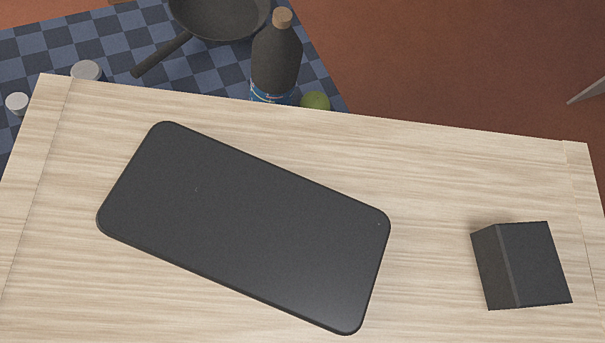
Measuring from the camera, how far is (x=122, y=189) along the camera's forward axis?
7.91 inches

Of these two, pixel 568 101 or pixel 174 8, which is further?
pixel 568 101

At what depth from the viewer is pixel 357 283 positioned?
0.660 ft

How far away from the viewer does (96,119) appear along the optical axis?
0.221 metres

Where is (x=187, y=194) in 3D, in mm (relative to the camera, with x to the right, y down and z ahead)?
(-59, 12, 205)

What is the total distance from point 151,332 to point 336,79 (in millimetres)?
1673

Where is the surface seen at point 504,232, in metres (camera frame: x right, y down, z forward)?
(0.104, 0.031, 0.204)

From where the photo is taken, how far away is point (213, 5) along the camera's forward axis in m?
0.973

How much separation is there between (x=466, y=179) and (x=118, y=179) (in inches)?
7.89

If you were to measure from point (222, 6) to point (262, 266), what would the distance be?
0.920 metres

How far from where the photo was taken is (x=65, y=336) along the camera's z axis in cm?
18.1

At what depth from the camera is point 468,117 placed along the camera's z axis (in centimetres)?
180.5

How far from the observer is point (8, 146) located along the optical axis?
775 millimetres

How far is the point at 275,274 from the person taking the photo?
19.7 centimetres

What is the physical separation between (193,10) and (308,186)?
0.883 metres

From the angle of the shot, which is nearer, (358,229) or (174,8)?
(358,229)

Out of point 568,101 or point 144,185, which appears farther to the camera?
point 568,101

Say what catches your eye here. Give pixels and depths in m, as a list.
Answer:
- block (519, 266): 0.198 m
- bottle (275, 61): 0.649 m
- phone (248, 226): 0.203 m
